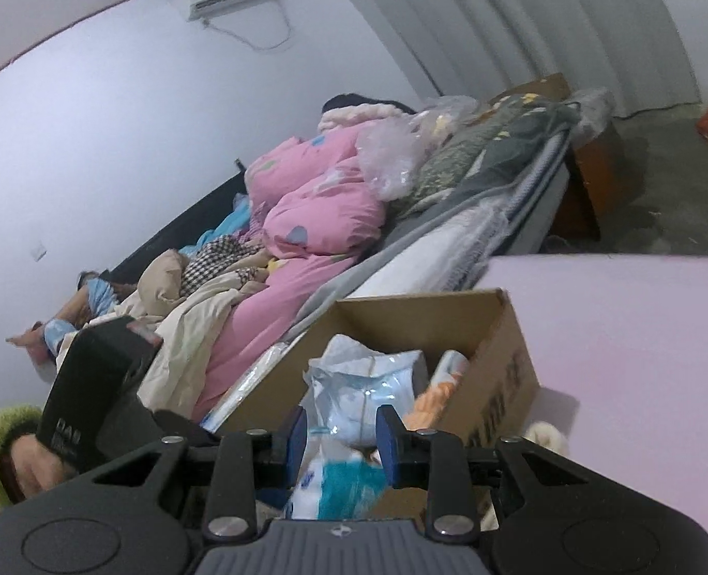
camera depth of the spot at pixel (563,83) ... 1.419 metres
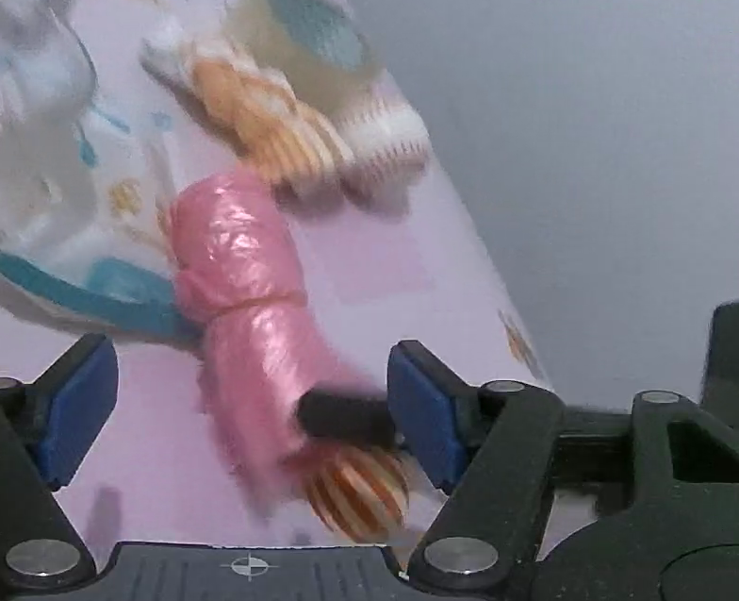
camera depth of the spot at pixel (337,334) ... 0.338 metres
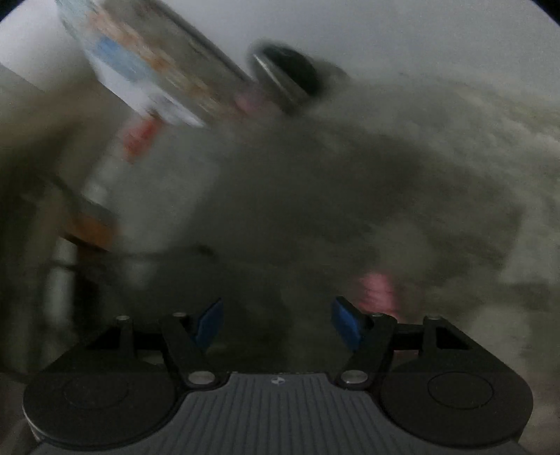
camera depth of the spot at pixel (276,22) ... 0.505 metres
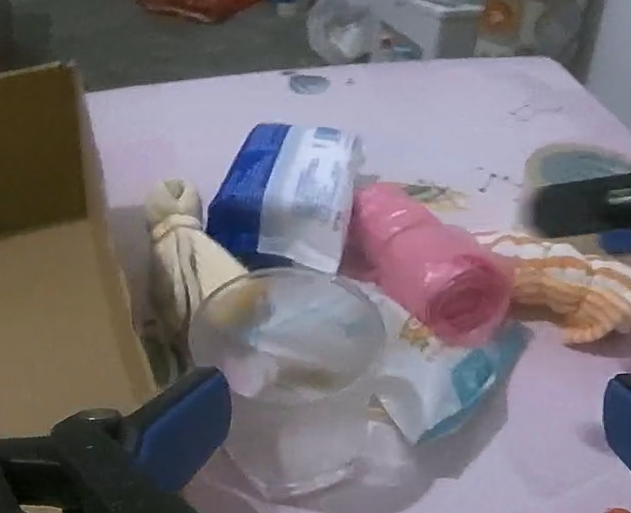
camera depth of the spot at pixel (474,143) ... 0.516 metres
